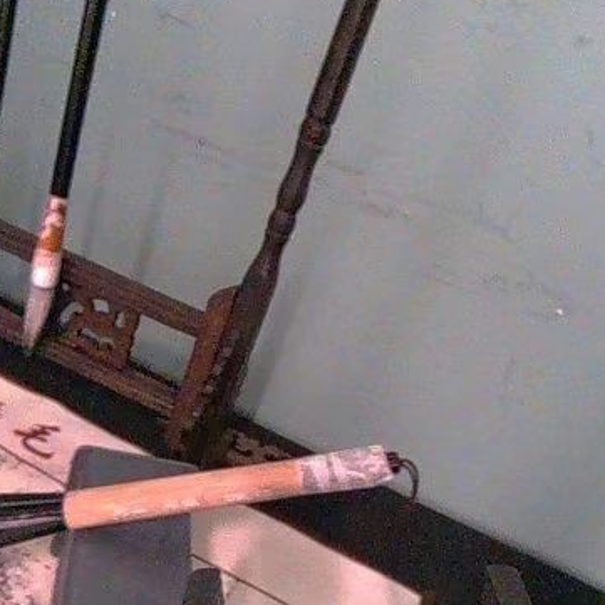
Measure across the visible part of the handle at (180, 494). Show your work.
Actual span ~ 11.2 cm
Endpoints: (65, 512), (390, 463)
Apparent span = sqrt((390 - 65)**2 + (512 - 463)**2) = 329 px
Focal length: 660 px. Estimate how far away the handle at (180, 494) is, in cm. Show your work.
Depth = focal length * actual span / apparent span = 660 * 11.2 / 329 = 22.5 cm
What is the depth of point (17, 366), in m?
0.41
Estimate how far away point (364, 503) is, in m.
0.42
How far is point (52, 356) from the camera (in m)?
0.34
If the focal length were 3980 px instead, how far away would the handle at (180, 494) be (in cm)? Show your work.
Depth = focal length * actual span / apparent span = 3980 * 11.2 / 329 = 135.5 cm
